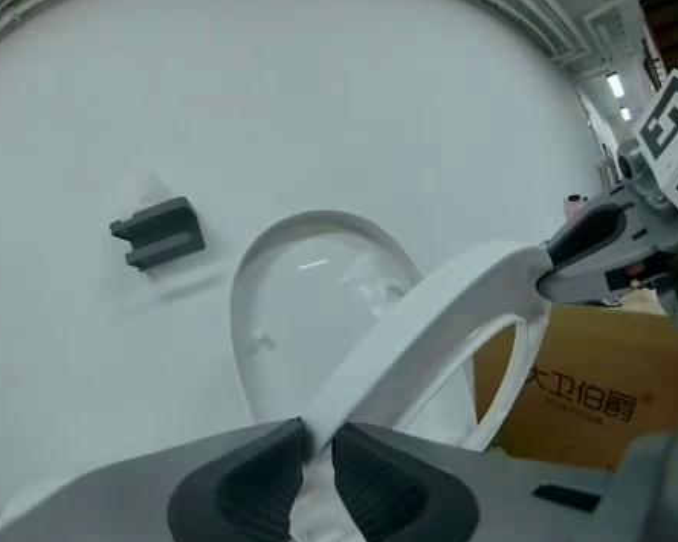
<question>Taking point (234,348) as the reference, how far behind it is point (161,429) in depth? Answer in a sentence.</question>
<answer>The gap is 117 mm.</answer>
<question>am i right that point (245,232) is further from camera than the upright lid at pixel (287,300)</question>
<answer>Yes</answer>
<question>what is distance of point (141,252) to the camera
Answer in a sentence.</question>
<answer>I'd say 361 mm.</answer>
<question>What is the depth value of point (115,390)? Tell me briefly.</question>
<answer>362 mm.</answer>
